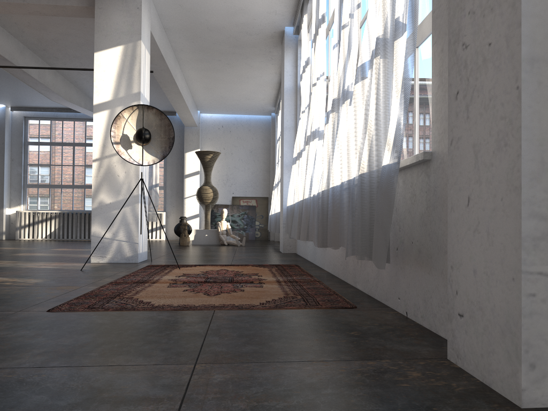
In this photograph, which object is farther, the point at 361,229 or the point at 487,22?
the point at 361,229

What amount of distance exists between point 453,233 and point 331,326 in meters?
0.87

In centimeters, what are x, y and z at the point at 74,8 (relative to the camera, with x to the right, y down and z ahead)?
(-293, -276, 629)

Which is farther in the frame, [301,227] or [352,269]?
[301,227]

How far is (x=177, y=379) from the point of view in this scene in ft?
5.04

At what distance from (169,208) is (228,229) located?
13.3 feet

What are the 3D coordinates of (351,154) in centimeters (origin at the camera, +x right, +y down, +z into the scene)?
(39, -41, 322)

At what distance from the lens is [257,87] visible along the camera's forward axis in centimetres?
1199

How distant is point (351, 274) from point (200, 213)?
11504mm

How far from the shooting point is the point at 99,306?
2.86m

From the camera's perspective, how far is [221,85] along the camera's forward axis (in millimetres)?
11823

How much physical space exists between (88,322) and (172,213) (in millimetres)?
12790

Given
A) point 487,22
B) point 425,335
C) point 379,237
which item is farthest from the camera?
point 379,237

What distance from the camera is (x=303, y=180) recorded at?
18.9 ft

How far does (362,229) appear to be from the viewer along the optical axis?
267 cm

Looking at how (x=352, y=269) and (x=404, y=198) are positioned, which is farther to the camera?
(x=352, y=269)

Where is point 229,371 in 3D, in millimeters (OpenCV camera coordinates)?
(-219, 532, 1620)

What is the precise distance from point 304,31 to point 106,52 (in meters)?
2.81

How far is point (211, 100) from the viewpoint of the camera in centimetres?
1327

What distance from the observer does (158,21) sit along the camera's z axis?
25.8 ft

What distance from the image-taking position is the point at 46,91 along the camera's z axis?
10719 mm

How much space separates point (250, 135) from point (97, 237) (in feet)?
31.6

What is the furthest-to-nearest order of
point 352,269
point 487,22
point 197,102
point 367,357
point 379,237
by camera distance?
point 197,102
point 352,269
point 379,237
point 367,357
point 487,22
